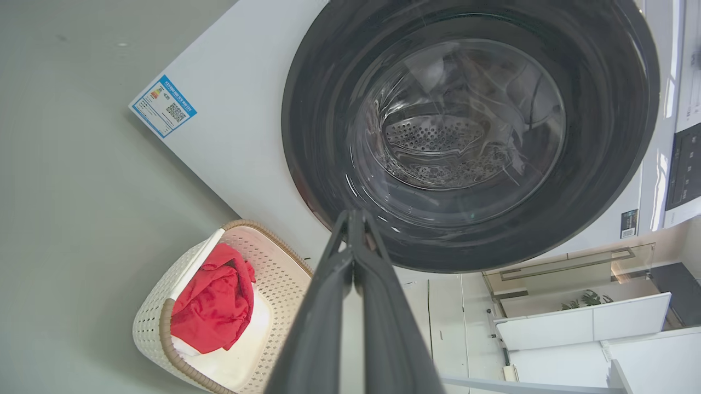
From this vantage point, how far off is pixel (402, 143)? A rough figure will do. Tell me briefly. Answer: The depth is 458mm.
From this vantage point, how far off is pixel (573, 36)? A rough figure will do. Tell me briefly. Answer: Looks like 265mm.
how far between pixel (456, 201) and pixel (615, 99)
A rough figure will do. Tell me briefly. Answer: They're about 260mm apart.
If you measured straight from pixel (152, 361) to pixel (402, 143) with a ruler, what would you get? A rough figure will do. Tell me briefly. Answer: approx 529mm
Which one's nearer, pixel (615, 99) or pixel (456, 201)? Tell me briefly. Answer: Pixel (615, 99) is the nearer one.
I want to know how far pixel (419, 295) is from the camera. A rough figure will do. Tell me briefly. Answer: Somewhere near 1588mm.
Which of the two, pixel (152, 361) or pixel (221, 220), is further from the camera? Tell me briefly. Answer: Pixel (221, 220) is farther.
